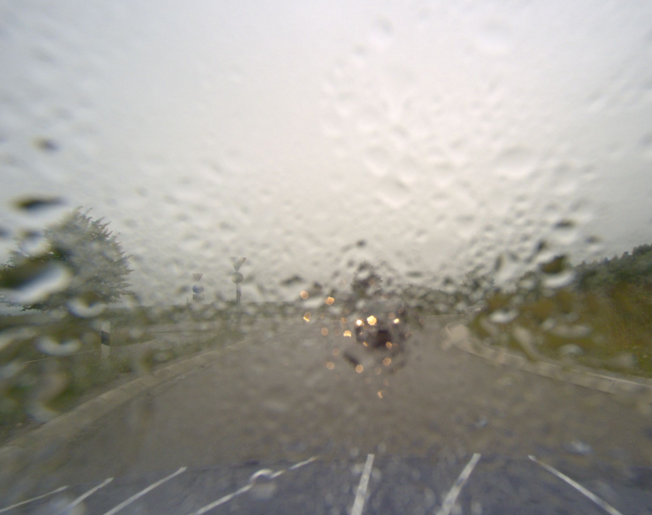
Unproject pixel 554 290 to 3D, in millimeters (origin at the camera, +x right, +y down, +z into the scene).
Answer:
(38950, 5385, 47728)

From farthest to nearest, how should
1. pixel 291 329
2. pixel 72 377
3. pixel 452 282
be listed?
pixel 452 282
pixel 291 329
pixel 72 377

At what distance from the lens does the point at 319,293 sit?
96.9 feet

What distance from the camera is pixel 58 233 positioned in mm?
16567

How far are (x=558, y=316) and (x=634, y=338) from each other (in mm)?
3723

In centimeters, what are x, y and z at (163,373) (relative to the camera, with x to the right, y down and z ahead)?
(-351, 261, 729)

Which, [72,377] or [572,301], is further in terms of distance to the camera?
[572,301]

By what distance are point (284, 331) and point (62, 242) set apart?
10.6 m

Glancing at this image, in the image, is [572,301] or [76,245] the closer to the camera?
[572,301]

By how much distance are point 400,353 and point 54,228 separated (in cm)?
1658

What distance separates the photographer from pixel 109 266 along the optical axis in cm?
1667

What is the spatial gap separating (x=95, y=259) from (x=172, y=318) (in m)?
20.2

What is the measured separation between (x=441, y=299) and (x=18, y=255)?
31494 millimetres

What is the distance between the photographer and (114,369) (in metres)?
6.81

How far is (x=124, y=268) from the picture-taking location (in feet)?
60.9

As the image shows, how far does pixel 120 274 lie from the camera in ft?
59.0

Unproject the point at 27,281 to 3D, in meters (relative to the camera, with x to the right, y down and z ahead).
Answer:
(-12.10, 1.14, 14.99)

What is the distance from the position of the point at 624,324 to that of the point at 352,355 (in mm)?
7108

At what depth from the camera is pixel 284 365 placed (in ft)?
25.6

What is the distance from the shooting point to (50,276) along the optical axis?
14.8m

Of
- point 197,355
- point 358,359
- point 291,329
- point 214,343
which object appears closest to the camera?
point 358,359

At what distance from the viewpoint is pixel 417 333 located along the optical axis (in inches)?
522

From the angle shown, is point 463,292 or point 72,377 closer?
point 72,377
